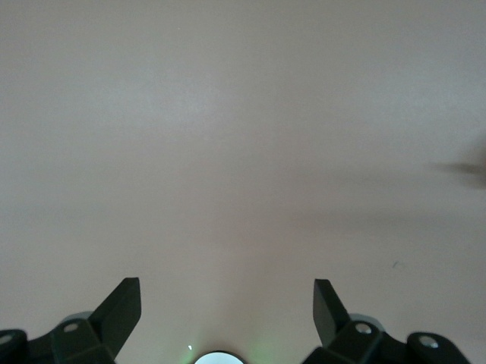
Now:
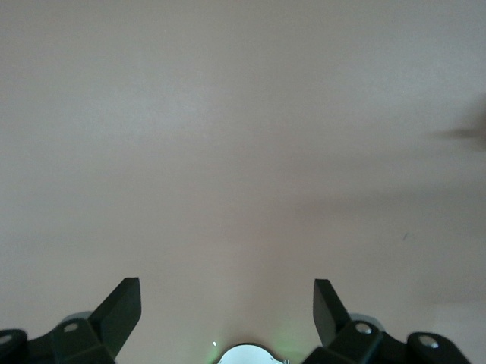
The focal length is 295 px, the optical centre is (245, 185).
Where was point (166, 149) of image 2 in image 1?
[166, 146]
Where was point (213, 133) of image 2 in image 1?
[215, 136]
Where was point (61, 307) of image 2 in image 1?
[41, 291]
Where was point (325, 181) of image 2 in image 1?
[321, 199]
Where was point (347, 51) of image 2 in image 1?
[359, 72]
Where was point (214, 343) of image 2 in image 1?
[190, 347]
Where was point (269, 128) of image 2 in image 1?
[271, 138]
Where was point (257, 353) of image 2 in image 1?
[232, 362]
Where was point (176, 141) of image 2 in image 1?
[176, 140]
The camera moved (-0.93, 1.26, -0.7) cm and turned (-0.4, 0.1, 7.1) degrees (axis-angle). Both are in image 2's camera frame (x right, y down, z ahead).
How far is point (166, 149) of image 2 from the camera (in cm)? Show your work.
Same point in image 1: (166, 146)
Lens distortion: small
With the camera's turn undone = (166, 146) rotated by (0.4, -0.1, -7.1) degrees = (161, 154)
Parallax in x = 161 - 166 = -5 px, too small to triangulate
Depth by eye ≈ 63.3 cm
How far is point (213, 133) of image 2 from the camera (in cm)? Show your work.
Same point in image 1: (215, 136)
Lens distortion: small
With the camera's turn undone = (215, 136) rotated by (0.4, -0.1, -7.1) degrees = (208, 138)
Parallax in x = 208 - 213 = -5 px, too small to triangulate
Depth by eye ≈ 62.3 cm
